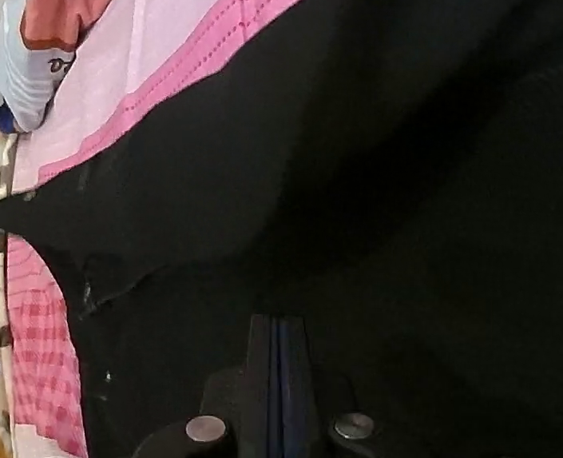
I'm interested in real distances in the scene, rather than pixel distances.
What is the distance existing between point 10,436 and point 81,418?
0.303 metres

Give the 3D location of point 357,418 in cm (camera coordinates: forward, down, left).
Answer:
(8.4, 3.5, -1.4)

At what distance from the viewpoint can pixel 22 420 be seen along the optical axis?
0.527 m

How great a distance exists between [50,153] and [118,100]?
0.661 feet

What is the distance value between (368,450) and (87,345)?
31.2 centimetres

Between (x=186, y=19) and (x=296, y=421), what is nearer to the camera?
(x=296, y=421)

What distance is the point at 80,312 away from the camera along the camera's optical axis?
0.350m

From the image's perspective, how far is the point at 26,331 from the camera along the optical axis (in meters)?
0.493

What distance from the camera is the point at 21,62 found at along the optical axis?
0.495 metres

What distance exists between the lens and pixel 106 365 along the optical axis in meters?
0.312

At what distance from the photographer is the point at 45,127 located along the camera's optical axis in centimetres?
56.1

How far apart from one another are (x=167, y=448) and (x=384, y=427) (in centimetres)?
3.8

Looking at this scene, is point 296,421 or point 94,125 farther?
point 94,125

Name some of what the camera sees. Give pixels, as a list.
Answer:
- pants (553, 181)

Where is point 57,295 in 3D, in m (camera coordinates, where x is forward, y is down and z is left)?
(0.443, 0.067, 0.219)

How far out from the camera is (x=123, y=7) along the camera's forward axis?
1.347ft

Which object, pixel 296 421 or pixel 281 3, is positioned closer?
pixel 296 421

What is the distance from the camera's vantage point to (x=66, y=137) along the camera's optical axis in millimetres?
489
